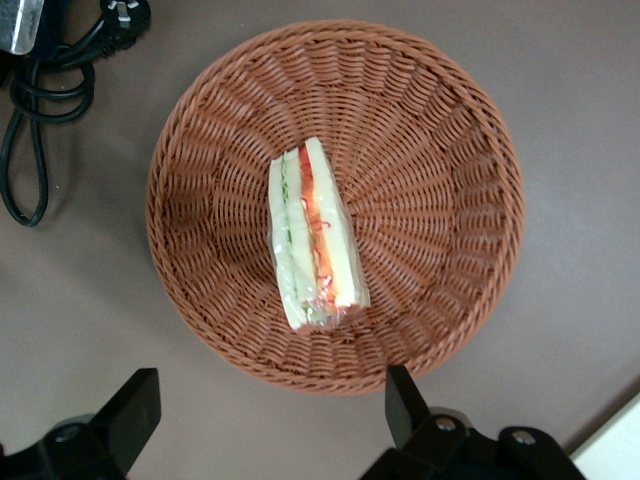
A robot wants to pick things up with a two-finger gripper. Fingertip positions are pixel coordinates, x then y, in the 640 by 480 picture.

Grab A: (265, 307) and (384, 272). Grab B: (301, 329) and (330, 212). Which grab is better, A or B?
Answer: A

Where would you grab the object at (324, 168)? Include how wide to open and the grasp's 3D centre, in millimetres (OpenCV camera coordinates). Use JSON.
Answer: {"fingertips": [[255, 279], [377, 266]], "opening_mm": 84, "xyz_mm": [-5, 19, 264]}

